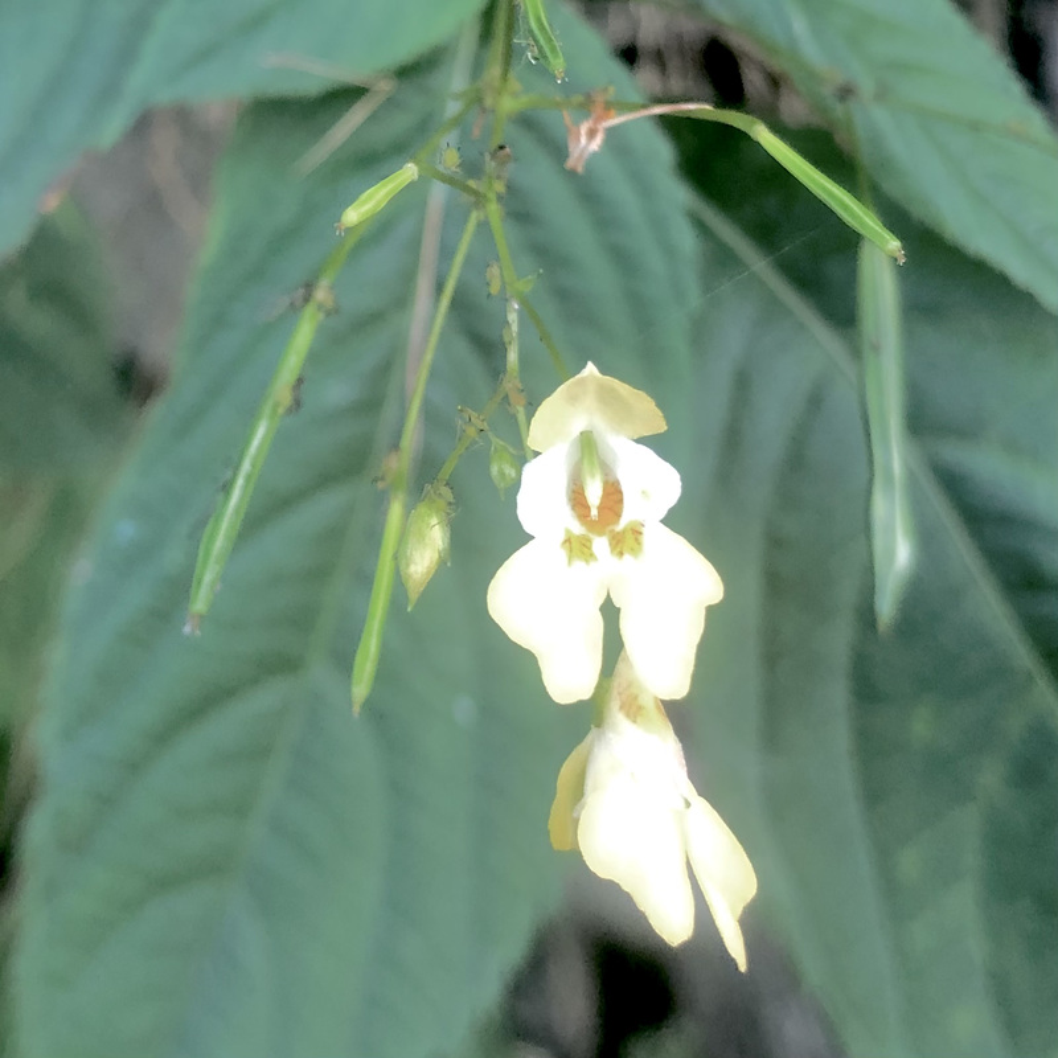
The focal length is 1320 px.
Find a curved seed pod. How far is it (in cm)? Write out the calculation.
Pixel: (886, 430)
Edges: (876, 247), (894, 618)
Apparent size = √((894 − 876)² + (618 − 247)²) = 371 px
True size ≈ 2.1 cm
Depth = focal length × true size / apparent size = 1320 × 2.1 / 371 = 7.5 cm
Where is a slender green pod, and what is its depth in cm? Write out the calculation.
Pixel: (398, 487)
Edges: (355, 713), (474, 209)
Apparent size = √((474 − 355)² + (713 − 209)²) = 518 px
True size ≈ 2.7 cm
Depth = focal length × true size / apparent size = 1320 × 2.7 / 518 = 6.9 cm
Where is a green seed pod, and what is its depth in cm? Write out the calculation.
Pixel: (829, 193)
Edges: (753, 126), (902, 255)
Apparent size = √((902 − 753)² + (255 − 126)²) = 197 px
True size ≈ 1.1 cm
Depth = focal length × true size / apparent size = 1320 × 1.1 / 197 = 7.4 cm
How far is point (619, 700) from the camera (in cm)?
7.8
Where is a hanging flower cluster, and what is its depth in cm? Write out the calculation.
Pixel: (657, 628)
Edges: (573, 380), (673, 940)
Apparent size = √((673 − 573)² + (940 − 380)²) = 569 px
True size ≈ 3.2 cm
Depth = focal length × true size / apparent size = 1320 × 3.2 / 569 = 7.4 cm
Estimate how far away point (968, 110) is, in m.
0.096
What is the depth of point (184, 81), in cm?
8.9
